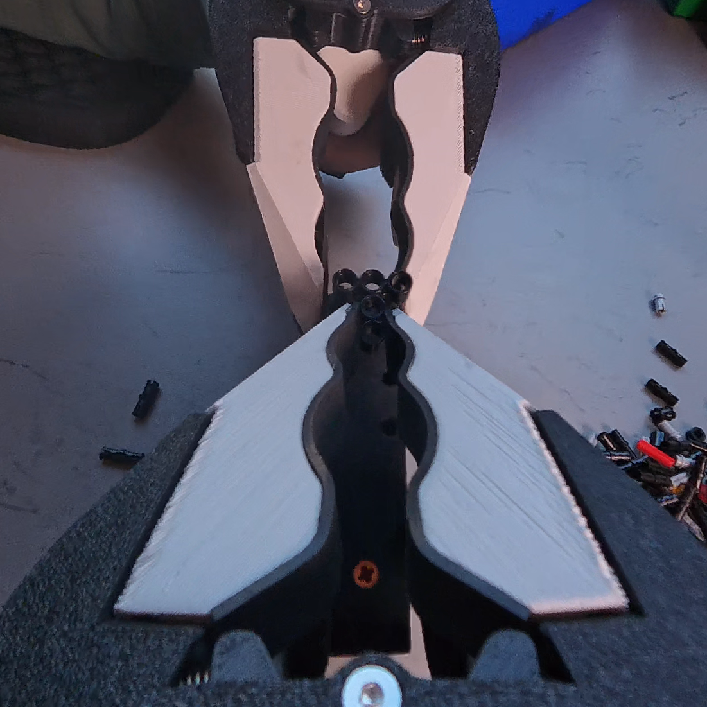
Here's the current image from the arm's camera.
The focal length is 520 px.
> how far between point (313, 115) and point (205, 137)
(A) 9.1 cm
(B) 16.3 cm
(B) 16.3 cm
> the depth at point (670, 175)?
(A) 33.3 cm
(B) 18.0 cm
(A) 33.3 cm
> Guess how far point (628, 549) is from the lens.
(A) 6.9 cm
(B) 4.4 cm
(A) 6.9 cm
